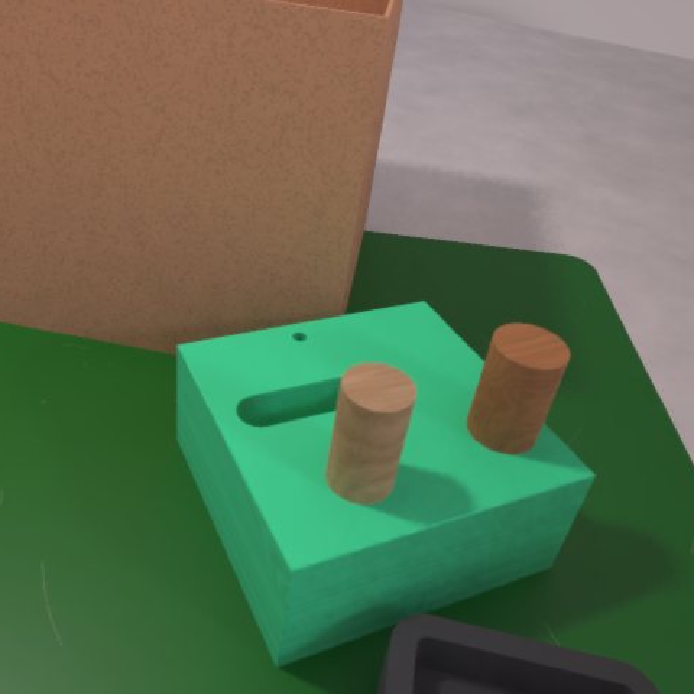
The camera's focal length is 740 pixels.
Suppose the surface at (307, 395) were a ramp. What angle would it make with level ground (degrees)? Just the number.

90

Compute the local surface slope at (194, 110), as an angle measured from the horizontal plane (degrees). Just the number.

90

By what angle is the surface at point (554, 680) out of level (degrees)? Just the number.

90

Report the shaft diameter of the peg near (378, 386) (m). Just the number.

0.024

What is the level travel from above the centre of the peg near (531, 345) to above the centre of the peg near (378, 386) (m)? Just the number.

0.064

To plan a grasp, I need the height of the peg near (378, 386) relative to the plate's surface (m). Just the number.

0.041

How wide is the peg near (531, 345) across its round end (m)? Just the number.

0.027

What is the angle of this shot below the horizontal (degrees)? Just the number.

36

